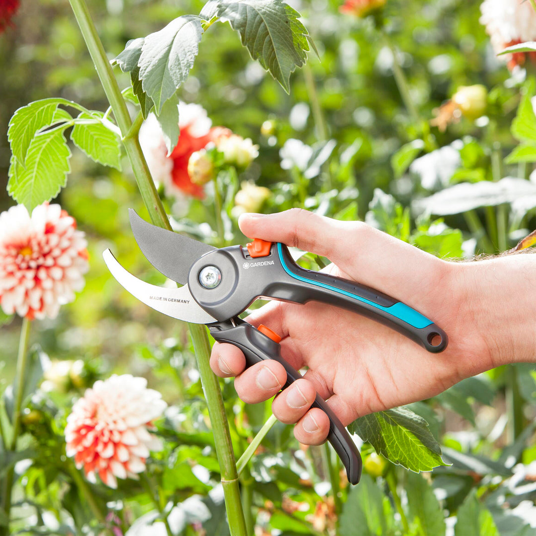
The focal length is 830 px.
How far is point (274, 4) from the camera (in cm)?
45.6
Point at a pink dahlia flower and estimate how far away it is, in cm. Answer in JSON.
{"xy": [114, 429], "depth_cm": 56.8}
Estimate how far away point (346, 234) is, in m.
0.510
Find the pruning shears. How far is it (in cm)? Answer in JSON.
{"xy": [247, 284], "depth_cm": 50.1}
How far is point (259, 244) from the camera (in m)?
0.504
